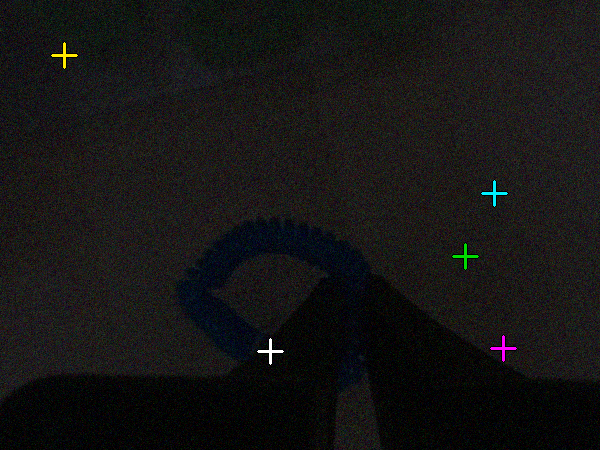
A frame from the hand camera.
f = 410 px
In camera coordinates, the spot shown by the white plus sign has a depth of 6.5 centimetres.
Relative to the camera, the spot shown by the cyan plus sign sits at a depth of 13.7 centimetres.
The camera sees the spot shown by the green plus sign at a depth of 13.6 centimetres.
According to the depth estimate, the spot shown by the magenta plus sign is 13.1 centimetres from the camera.
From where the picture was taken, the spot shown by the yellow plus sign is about 16.1 centimetres away.
